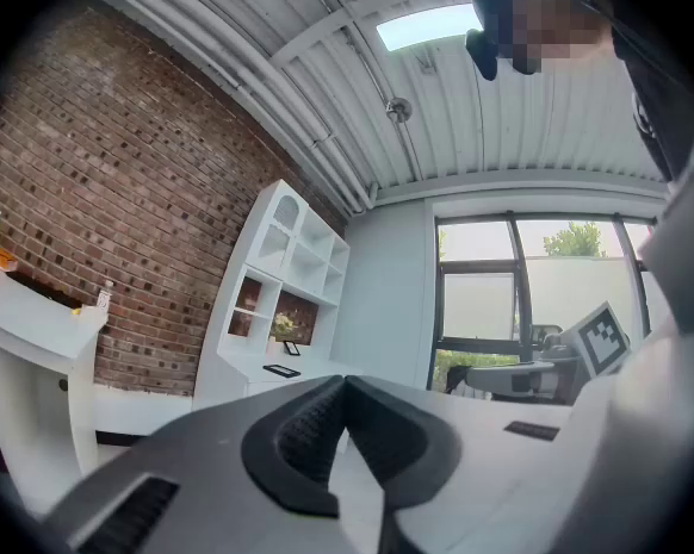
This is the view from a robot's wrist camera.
Operator: What's nearer the camera in this picture, the surface at 363,280 or the surface at 315,294? Answer in a sentence.
Robot: The surface at 315,294 is the nearer one.
Operator: What's the distance from my viewpoint to the surface at 389,274? Tell me briefly.
Robot: 1.86 m, roughly.
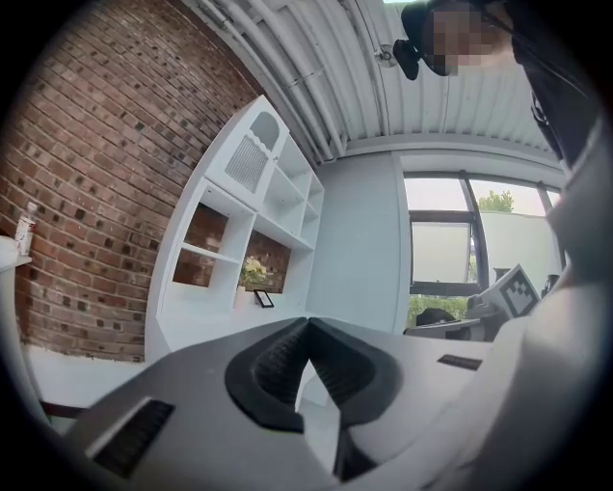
Operator: What's nearer the camera in this picture, the surface at 369,255 or the surface at 203,188? Answer in a sentence.
Robot: The surface at 203,188 is the nearer one.
Operator: What's the distance from my viewpoint to the surface at 246,186? Tell me briefly.
Robot: 0.59 m, roughly.
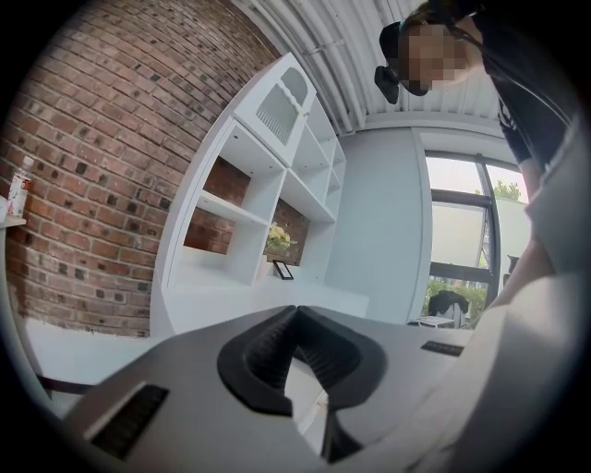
Operator: What's nearer the camera in this picture, the surface at 339,341 or the surface at 367,282? Answer in a sentence.
Robot: The surface at 339,341 is the nearer one.
Operator: What's the distance from my viewpoint to the surface at 194,143? Tell me briefly.
Robot: 0.47 m, roughly.
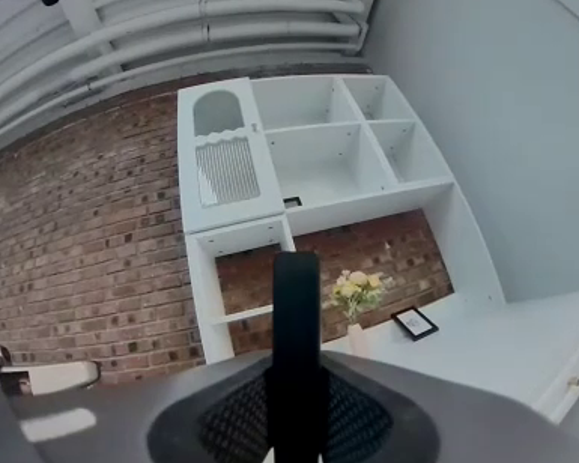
Operator: What's nearer the camera in this picture, the surface at 385,169 or the surface at 460,124? Answer in a sentence.
Robot: The surface at 385,169 is the nearer one.
Operator: What's the distance from my viewpoint to the surface at 442,199? Tell me briefly.
Robot: 0.83 m, roughly.
